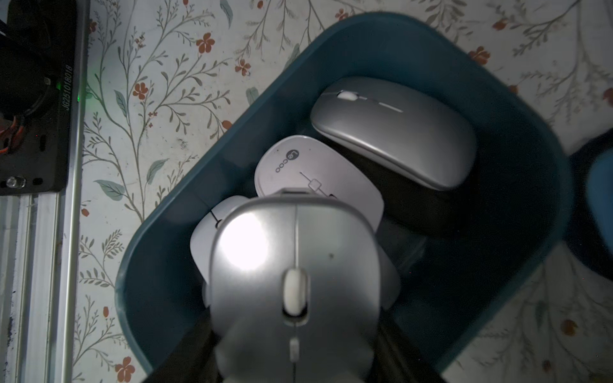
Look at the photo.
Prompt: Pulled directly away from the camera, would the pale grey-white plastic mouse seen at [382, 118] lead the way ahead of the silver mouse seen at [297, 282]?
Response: yes

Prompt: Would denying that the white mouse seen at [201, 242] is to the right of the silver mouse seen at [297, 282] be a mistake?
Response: no

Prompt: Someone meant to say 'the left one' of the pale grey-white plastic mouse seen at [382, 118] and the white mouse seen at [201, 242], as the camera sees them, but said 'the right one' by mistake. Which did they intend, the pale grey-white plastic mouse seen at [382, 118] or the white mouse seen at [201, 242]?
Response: the white mouse

